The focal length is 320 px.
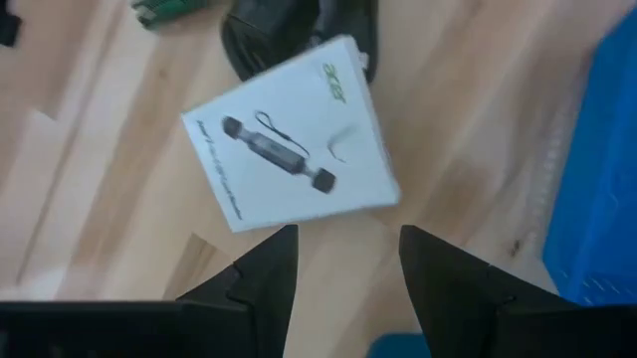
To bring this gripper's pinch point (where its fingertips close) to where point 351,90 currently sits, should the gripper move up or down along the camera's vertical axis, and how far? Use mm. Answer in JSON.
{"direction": "up", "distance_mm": 61}

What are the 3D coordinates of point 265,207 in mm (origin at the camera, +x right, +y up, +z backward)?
(-33, -16, -197)

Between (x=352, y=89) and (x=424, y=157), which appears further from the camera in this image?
(x=424, y=157)

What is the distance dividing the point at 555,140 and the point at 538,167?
1.7 cm

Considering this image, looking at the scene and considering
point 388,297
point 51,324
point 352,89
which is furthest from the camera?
point 388,297

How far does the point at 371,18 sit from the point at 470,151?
0.098 metres

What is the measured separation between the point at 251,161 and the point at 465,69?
5.48 inches

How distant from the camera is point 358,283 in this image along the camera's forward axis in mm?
216

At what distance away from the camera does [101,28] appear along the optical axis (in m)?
0.247

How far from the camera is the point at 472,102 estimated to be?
0.193 metres

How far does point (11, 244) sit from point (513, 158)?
0.408 m

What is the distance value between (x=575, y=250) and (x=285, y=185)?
14.0 centimetres

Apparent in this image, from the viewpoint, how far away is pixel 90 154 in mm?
259

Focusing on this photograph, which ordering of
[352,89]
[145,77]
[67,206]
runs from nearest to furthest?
[352,89]
[145,77]
[67,206]

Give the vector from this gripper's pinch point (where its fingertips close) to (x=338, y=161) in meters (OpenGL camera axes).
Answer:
(-0.001, 0.029, -0.057)

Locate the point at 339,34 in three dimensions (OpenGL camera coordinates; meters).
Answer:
(0.012, 0.088, -0.191)

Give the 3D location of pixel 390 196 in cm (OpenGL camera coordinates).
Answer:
(3.6, -0.7, -16.2)

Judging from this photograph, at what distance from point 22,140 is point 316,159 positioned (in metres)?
0.274

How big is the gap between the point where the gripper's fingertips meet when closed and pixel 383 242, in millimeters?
108

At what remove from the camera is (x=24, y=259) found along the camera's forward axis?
0.284m

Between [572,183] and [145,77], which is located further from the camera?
[145,77]

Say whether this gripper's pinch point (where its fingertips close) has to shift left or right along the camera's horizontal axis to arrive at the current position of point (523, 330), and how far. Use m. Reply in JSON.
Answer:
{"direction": "right", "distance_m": 0.022}

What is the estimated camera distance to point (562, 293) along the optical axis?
0.141 meters

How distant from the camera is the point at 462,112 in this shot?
0.637 feet

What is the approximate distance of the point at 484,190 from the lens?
7.67 inches

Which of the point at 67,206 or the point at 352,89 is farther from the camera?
the point at 67,206

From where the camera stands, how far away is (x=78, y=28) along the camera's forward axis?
25.2 cm
